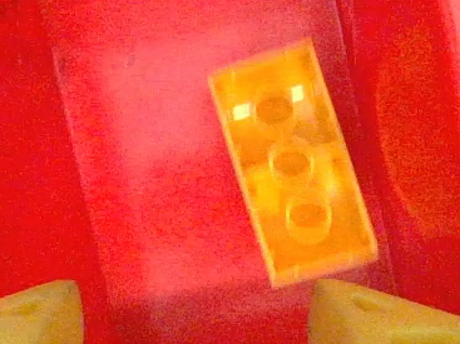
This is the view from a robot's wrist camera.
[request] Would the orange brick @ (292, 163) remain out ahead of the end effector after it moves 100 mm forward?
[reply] no
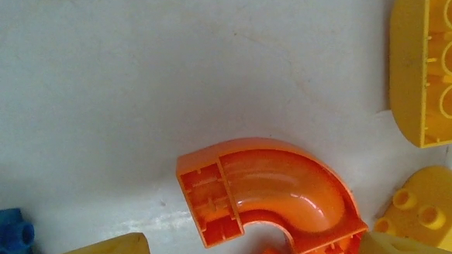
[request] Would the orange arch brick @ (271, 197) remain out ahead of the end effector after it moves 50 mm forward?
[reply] no
